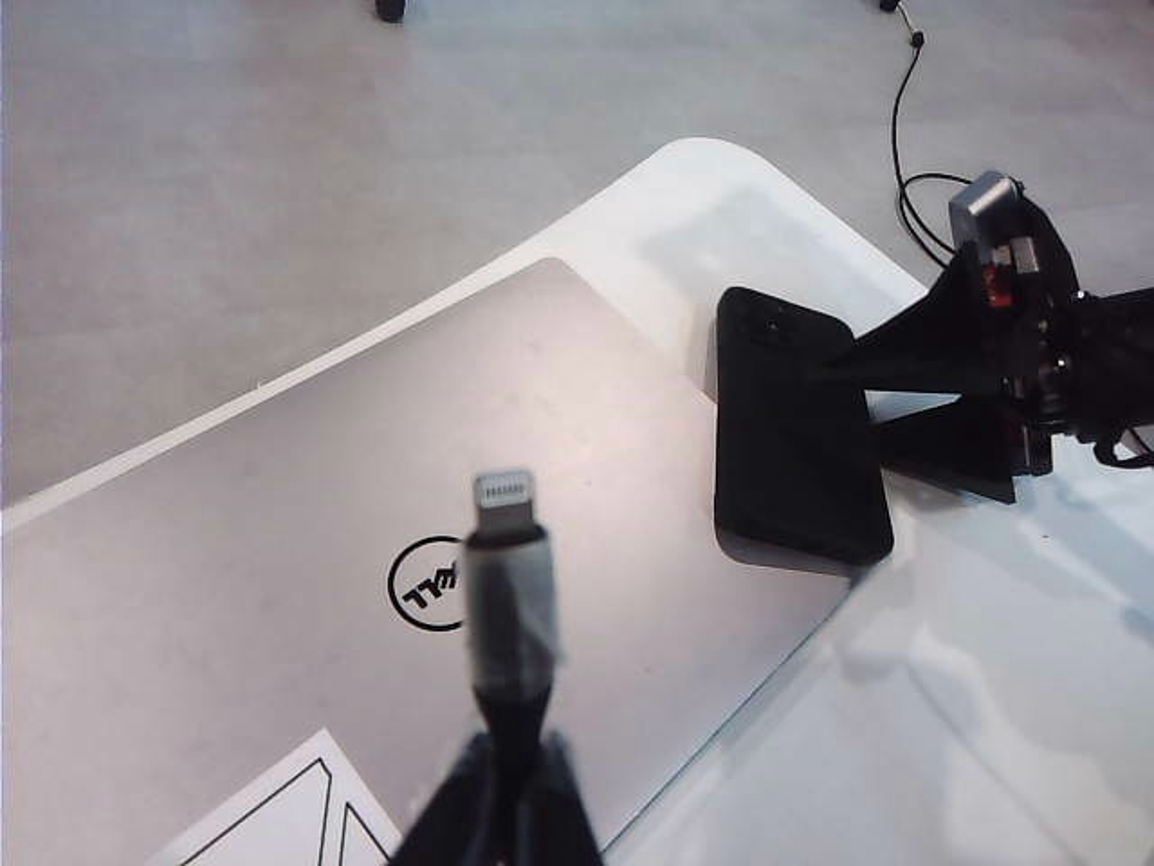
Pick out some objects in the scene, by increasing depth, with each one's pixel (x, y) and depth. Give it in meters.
- white paper: [311, 807], 0.275 m
- silver laptop: [280, 574], 0.316 m

